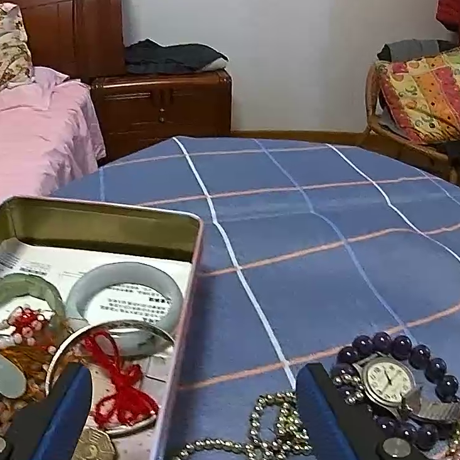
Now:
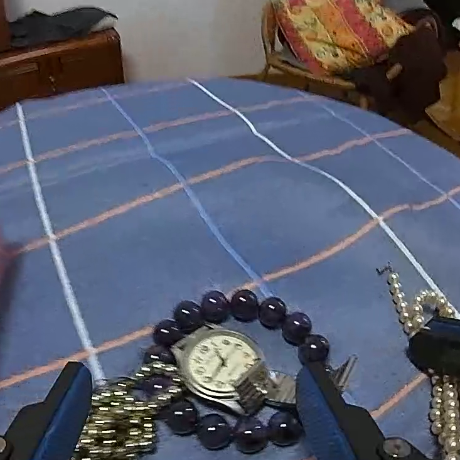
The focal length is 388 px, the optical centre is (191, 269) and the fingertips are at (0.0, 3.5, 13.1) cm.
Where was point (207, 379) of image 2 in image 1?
[379, 391]
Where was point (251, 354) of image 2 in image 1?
[407, 379]
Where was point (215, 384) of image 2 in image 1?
[384, 395]
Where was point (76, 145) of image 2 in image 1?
[247, 190]
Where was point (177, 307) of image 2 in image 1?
[357, 339]
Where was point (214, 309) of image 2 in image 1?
[383, 345]
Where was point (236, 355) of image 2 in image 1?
[398, 378]
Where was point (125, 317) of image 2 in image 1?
[307, 341]
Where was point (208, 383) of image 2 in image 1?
[379, 394]
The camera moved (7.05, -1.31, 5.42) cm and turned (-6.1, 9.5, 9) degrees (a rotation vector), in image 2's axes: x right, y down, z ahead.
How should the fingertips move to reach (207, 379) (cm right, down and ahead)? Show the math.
Same point in image 1: (379, 391)
Lens distortion: too large to triangulate
Depth by eye ≈ 15.2 cm
Right of the camera = (x - centre x) * depth / focal length = (207 - 191) * 15.2 / 388 = 0.6 cm
Down from the camera = (y - centre y) * depth / focal length = (379 - 269) * 15.2 / 388 = 4.3 cm
From the fingertips = (right, down, depth) - fingertips = (0.6, 4.3, 15.2) - (0.0, 3.5, 13.1) = (0.6, 0.8, 2.1) cm
Is that point where the fingertips would close? no
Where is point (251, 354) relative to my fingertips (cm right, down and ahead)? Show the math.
Same point in image 1: (407, 379)
Lens distortion: too large to triangulate
Depth by eye ≈ 16.0 cm
Right of the camera = (x - centre x) * depth / focal length = (251 - 191) * 16.0 / 388 = 2.5 cm
Down from the camera = (y - centre y) * depth / focal length = (354 - 269) * 16.0 / 388 = 3.5 cm
From the fingertips = (right, down, depth) - fingertips = (2.5, 3.5, 16.0) - (0.0, 3.5, 13.1) = (2.5, 0.0, 2.9) cm
Is that point where the fingertips would close? no
